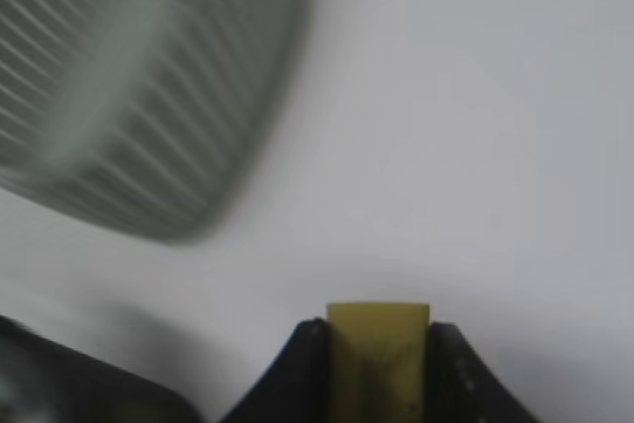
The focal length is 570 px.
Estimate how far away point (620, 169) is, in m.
0.30
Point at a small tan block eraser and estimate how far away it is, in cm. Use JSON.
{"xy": [378, 388], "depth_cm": 10.9}
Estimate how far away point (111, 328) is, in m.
0.33
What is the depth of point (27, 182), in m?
0.27
